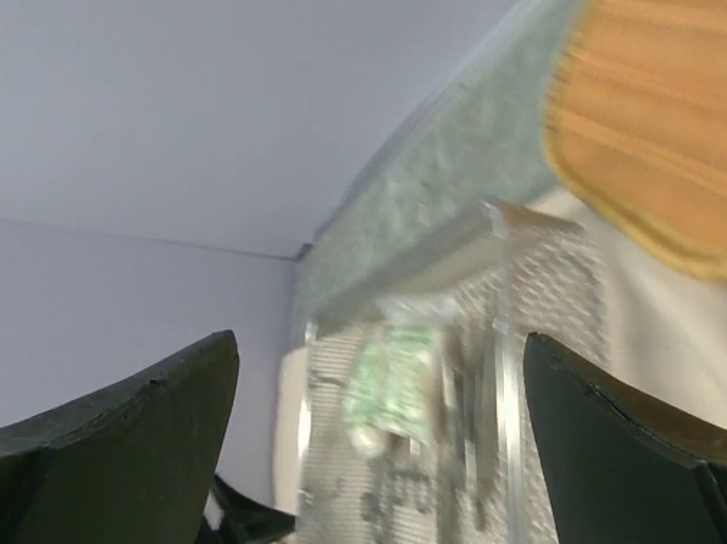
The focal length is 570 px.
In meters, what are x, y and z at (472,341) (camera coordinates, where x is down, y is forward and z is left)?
(0.051, 0.408, -0.080)

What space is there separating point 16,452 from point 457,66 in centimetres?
50.3

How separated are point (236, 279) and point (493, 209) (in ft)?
2.569

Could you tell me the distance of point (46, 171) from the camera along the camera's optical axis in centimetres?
74.8

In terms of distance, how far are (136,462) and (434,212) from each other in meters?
0.437

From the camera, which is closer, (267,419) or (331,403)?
(331,403)

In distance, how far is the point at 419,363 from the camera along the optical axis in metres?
0.451

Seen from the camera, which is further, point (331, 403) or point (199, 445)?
point (331, 403)

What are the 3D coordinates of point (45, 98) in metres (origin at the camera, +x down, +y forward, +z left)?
(-0.176, 0.591, 0.322)

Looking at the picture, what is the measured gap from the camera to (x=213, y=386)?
13.0 cm

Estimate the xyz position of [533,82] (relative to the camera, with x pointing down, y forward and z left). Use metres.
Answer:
(-0.133, 0.391, -0.120)

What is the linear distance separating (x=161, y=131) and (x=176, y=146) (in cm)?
3.5

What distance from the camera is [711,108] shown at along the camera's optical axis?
0.229 meters

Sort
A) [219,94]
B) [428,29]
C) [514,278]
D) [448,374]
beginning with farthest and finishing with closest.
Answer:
[219,94]
[428,29]
[448,374]
[514,278]

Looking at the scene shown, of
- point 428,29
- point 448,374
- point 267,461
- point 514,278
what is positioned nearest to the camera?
point 514,278

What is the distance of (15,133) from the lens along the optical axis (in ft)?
2.149

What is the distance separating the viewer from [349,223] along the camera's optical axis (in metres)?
0.753

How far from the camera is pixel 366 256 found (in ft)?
2.190

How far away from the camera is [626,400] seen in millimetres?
92

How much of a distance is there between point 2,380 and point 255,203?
0.451 m

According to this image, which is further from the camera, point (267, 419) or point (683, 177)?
point (267, 419)

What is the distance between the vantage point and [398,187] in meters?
0.603

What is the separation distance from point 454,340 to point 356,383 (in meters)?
0.140
